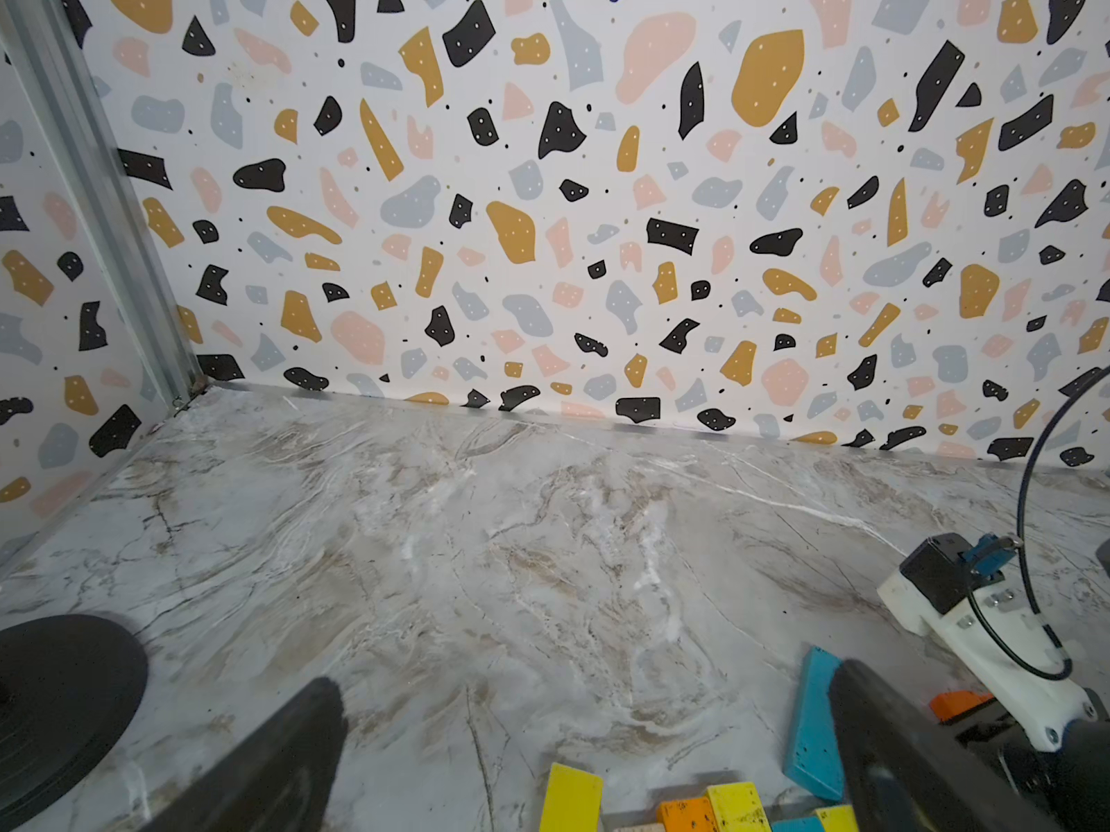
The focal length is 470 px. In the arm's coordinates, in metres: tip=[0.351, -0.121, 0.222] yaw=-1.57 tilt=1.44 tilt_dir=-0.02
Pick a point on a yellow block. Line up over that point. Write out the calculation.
Yellow block: at (737, 804)
Spot straight below the gripper: below the image
Offset right in the image ≈ 0.121 m
Offset up in the image ≈ 0.055 m
Image right, in the arm's axes = (cos(yaw), sin(yaw)) = (cos(-1.57), sin(-1.57)) = (0.001, -1.000)
Image up, in the arm's axes = (-sin(yaw), cos(yaw)) = (1.000, 0.001)
Move = offset right * image right + offset up * image up = 0.121 * (0.001, -1.000) + 0.055 * (1.000, 0.001) = (0.055, -0.121) m
Goal = tip + move = (0.351, -0.121) + (0.055, -0.121) = (0.406, -0.242) m
Distance to move = sqrt(0.055^2 + (-0.121)^2) = 0.133 m
Lined up before the move (within 0.02 m)? 0.133 >= 0.02, so no
